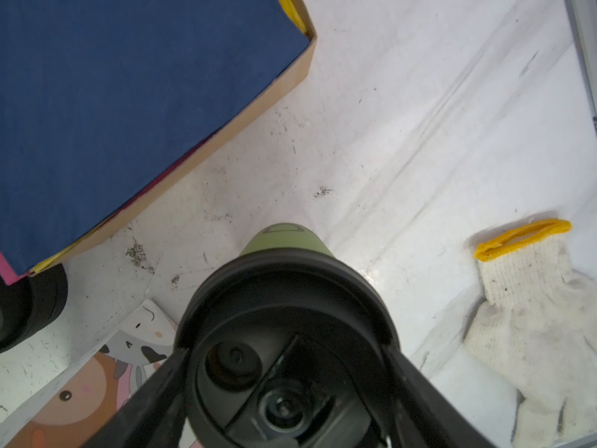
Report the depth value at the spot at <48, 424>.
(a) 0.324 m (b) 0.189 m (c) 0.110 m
c
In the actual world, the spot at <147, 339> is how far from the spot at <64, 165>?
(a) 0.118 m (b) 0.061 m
a
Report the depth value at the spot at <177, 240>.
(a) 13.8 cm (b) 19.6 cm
b
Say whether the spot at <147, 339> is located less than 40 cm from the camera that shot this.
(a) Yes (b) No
a
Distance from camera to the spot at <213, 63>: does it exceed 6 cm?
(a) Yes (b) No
a
